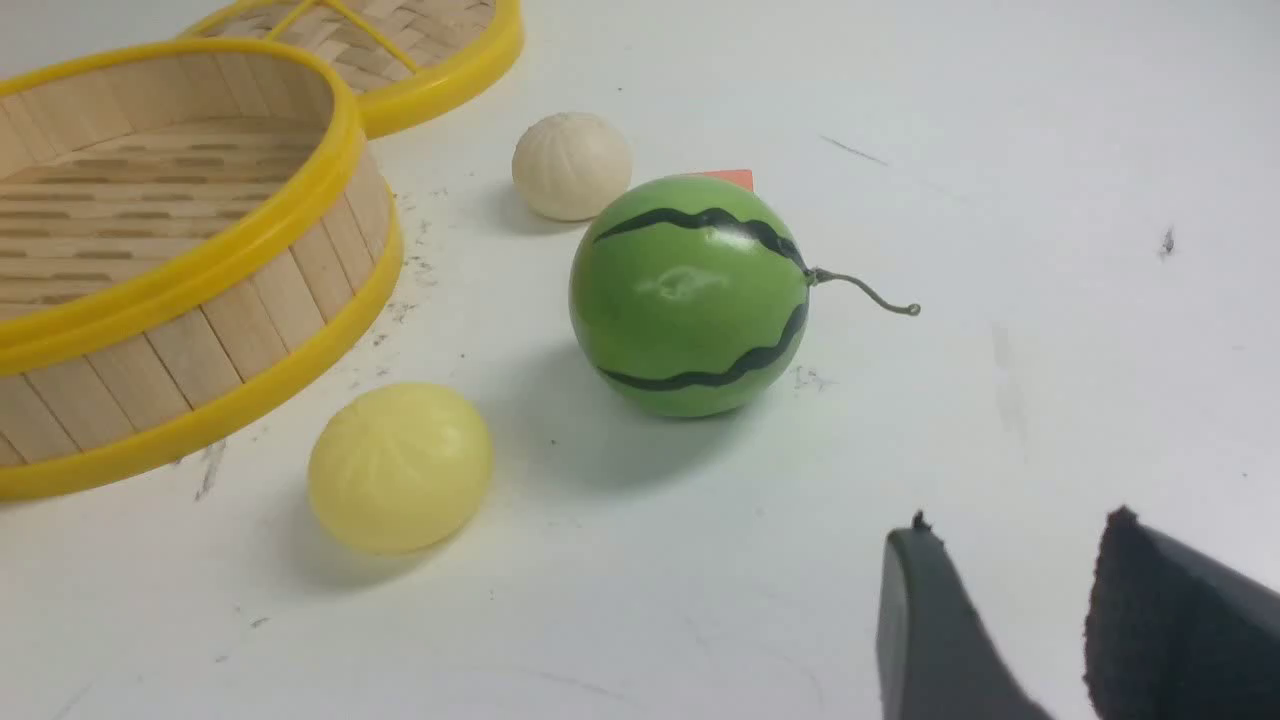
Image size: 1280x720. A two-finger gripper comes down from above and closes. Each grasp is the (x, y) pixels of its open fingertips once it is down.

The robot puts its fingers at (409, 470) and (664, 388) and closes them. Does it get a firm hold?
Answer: No

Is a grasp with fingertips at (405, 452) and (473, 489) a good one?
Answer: No

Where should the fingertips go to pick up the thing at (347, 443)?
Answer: [[291, 549], [528, 439]]

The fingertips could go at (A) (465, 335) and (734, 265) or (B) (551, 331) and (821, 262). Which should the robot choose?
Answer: B

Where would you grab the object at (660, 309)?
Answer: [[551, 296], [830, 295]]

